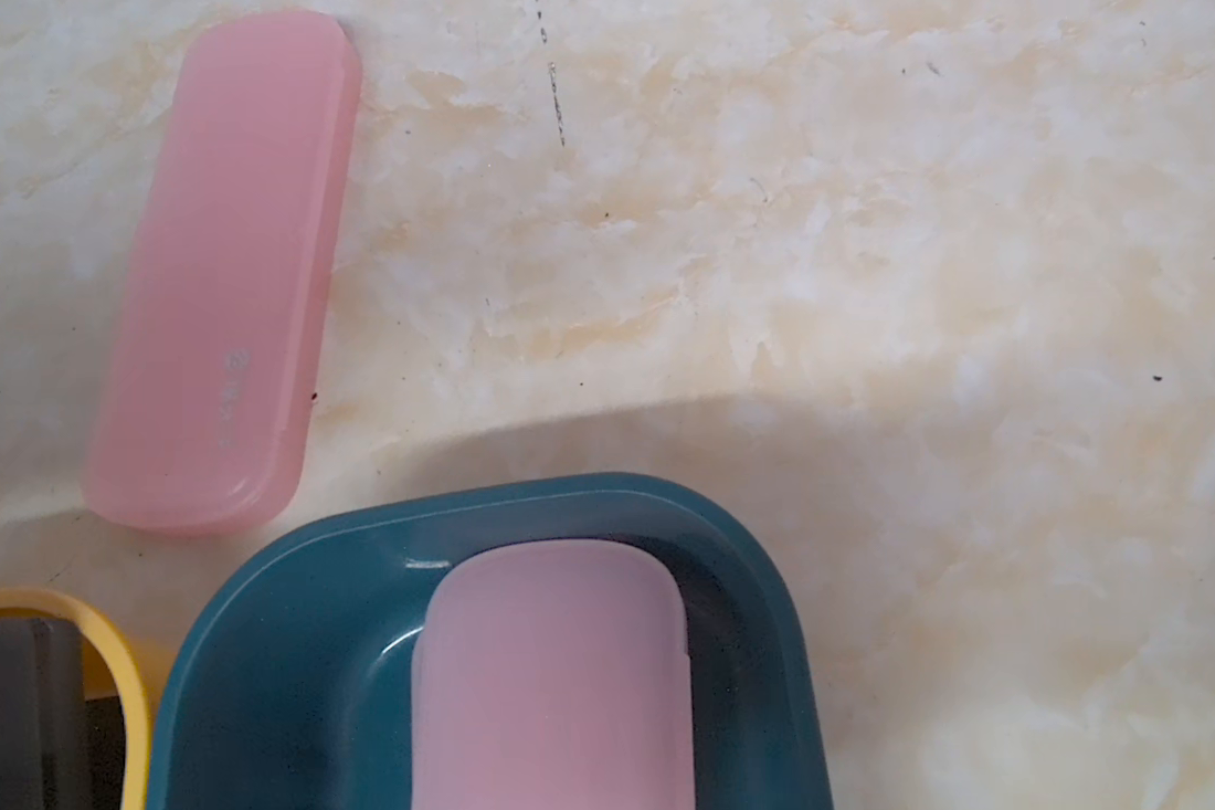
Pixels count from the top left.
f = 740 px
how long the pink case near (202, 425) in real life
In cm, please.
Around 22.8 cm, longest side.
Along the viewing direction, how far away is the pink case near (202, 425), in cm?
Around 27.7 cm.
